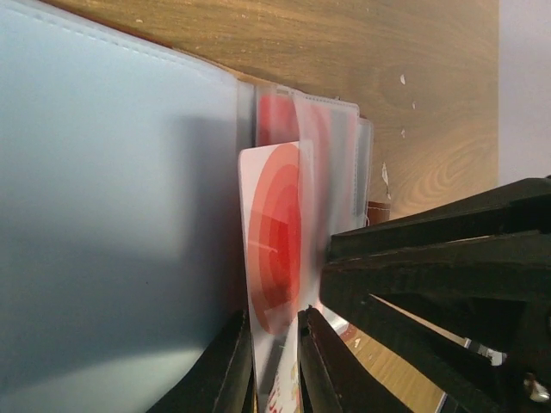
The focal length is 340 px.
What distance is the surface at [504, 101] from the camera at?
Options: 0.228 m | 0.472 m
0.472 m
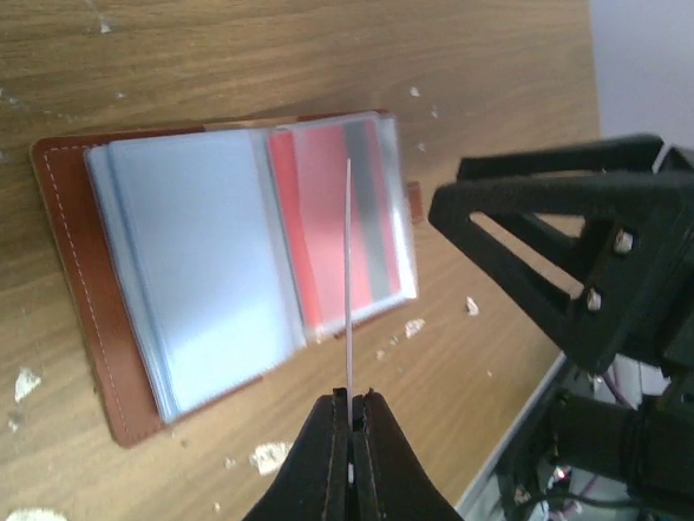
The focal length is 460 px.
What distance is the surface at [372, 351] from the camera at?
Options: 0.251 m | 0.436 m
0.251 m
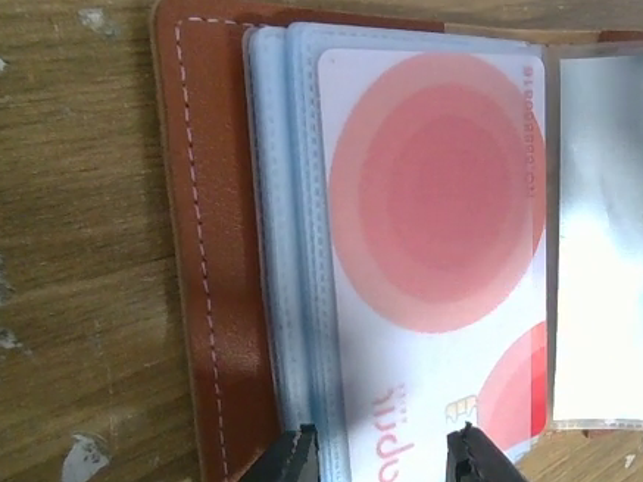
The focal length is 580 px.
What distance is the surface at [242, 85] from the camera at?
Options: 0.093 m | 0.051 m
0.093 m
